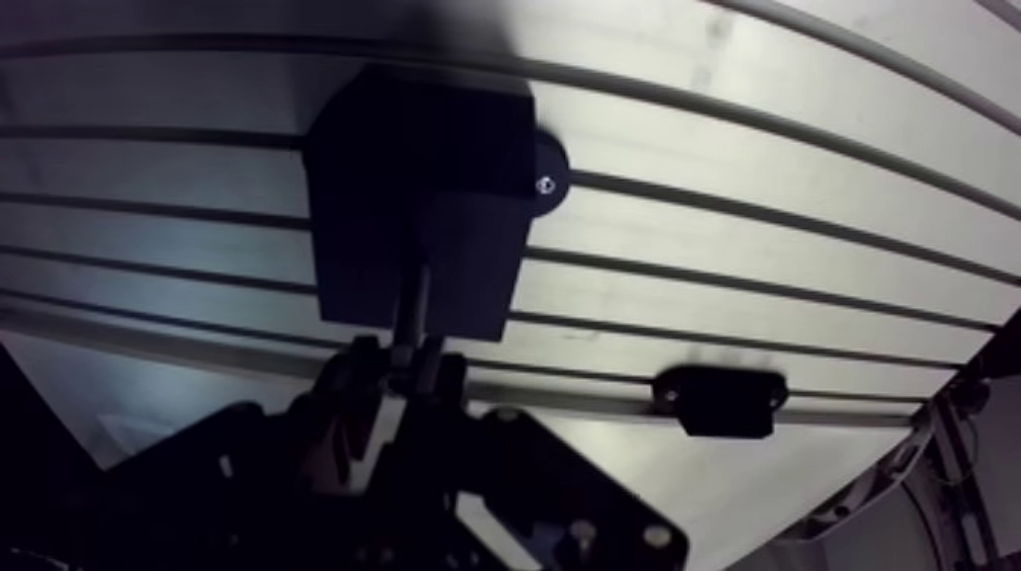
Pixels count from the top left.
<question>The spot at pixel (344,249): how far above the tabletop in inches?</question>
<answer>about 2.7 inches</answer>
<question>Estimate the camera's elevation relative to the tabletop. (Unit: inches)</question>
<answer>about 8.4 inches</answer>
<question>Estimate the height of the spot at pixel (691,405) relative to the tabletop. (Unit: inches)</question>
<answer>about 0.7 inches</answer>
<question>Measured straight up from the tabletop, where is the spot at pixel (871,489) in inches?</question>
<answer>about 0.9 inches</answer>
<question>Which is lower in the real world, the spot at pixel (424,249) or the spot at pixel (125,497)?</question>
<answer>the spot at pixel (424,249)</answer>
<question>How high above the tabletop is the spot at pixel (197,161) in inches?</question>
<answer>about 0.0 inches</answer>
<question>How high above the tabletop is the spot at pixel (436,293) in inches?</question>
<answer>about 2.8 inches</answer>
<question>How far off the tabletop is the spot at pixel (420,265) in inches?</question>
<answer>about 2.9 inches</answer>
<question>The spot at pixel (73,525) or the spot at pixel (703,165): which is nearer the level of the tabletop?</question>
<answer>the spot at pixel (703,165)</answer>
